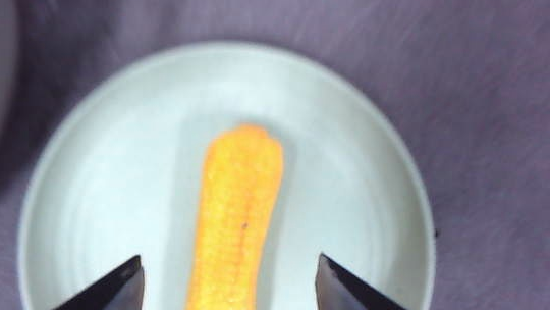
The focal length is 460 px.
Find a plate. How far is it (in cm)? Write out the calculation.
Location: (346, 170)
Endpoints: (18, 233), (433, 233)
Size in pixels = 433 − 18 = 415 px
True size ≈ 20.2 cm
Depth = focal length × true size ÷ size in pixels = 460 × 20.2 ÷ 415 = 22.4 cm
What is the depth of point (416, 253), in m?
0.230
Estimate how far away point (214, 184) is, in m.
0.215
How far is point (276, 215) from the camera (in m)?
0.248
